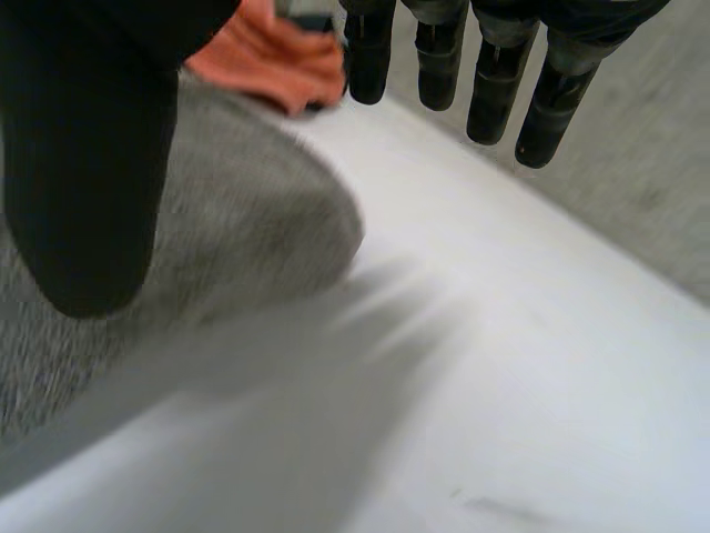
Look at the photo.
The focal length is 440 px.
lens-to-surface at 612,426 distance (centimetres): 25.2
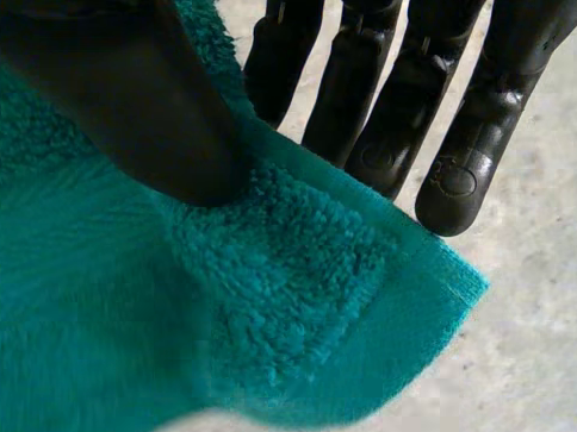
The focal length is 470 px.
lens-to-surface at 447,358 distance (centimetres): 70.5
